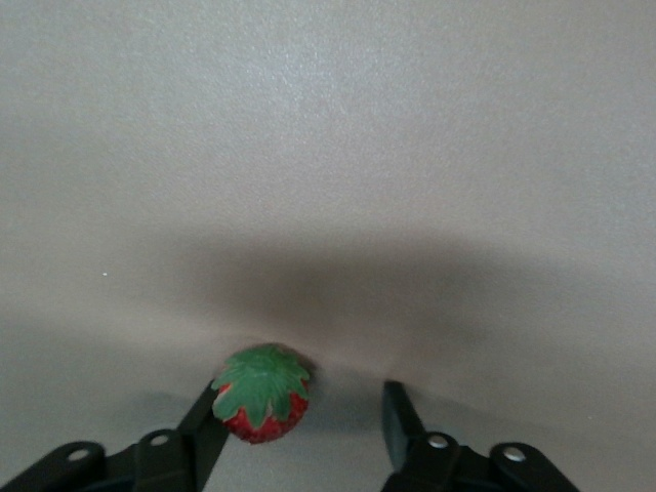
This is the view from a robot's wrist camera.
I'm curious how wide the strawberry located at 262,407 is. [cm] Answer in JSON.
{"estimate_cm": 3.2}
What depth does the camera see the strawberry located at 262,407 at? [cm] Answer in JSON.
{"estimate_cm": 12.4}
